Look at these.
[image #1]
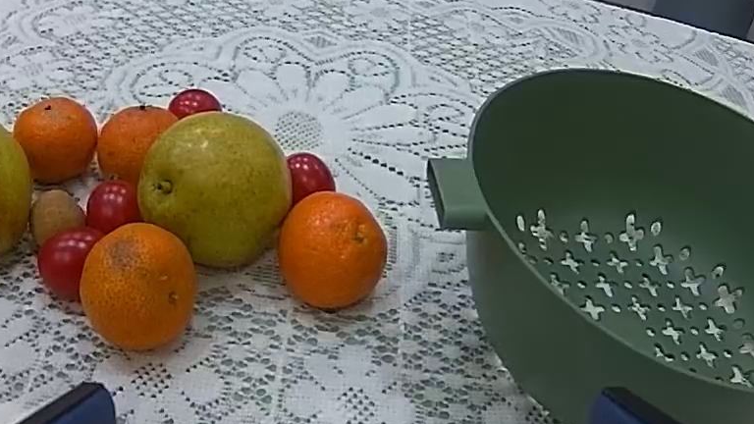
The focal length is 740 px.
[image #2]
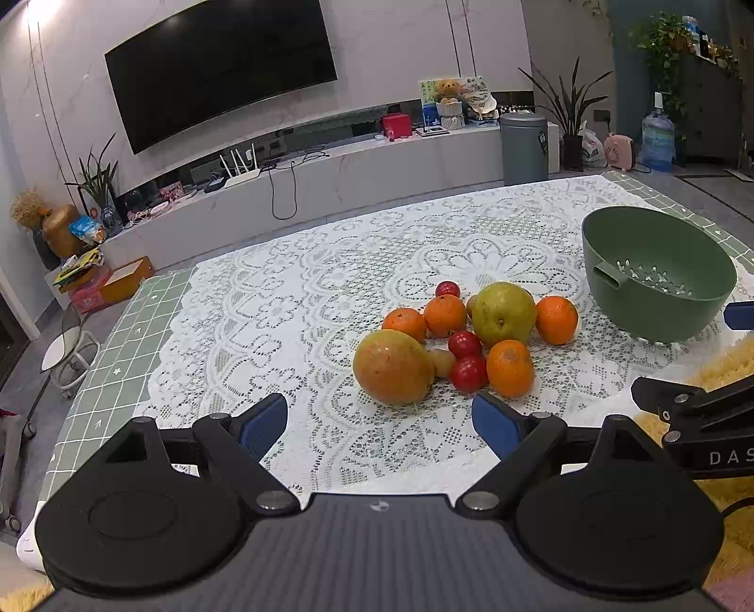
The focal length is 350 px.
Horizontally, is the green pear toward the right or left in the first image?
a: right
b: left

b

